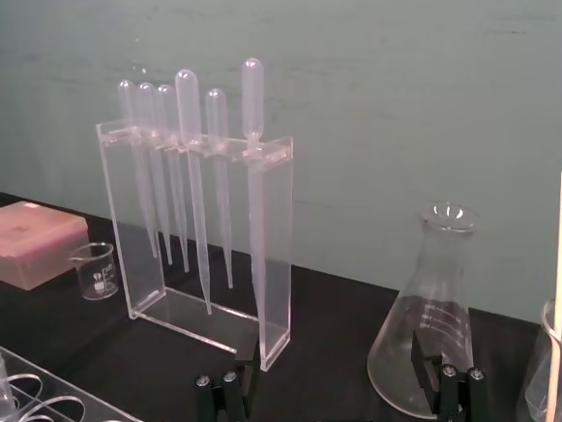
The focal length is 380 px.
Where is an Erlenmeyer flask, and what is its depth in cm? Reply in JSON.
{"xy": [430, 308], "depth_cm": 25.9}
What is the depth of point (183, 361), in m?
0.324
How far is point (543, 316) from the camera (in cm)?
24.7
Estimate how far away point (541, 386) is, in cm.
26.0
